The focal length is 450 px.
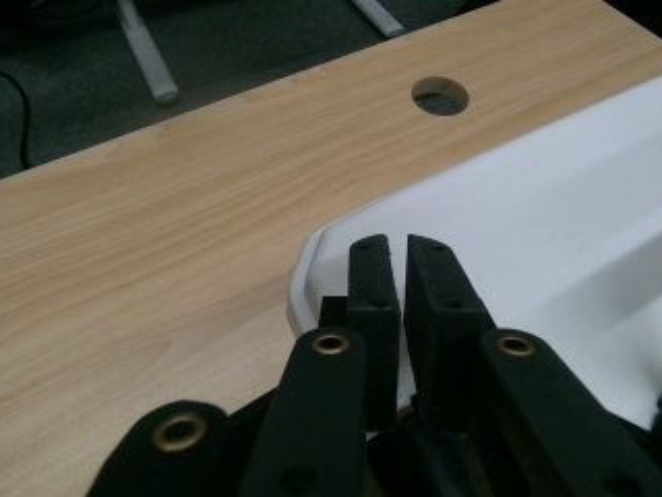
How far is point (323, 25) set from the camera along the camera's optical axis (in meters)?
1.498

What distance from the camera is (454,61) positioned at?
0.405 meters

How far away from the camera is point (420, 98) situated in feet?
1.296

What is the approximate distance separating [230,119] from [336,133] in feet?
0.280

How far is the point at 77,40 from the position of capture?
4.715 feet

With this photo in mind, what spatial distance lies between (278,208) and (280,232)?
0.069 ft

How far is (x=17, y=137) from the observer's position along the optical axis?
4.023 ft

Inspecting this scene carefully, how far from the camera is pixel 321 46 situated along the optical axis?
4.726 ft

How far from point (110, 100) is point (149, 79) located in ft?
0.430

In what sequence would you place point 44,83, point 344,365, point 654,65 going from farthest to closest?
1. point 44,83
2. point 654,65
3. point 344,365

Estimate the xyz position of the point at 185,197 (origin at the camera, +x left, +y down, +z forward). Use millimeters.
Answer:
(103, -36, 323)

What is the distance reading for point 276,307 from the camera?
0.280m

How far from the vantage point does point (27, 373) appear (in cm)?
25.8

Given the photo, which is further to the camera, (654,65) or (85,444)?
(654,65)

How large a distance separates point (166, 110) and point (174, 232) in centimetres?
110.2

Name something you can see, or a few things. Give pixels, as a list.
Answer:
- white box [576,195]

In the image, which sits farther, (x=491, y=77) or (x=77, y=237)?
(x=491, y=77)

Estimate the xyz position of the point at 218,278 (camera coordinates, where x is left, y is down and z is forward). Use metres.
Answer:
(0.071, 0.019, 0.290)
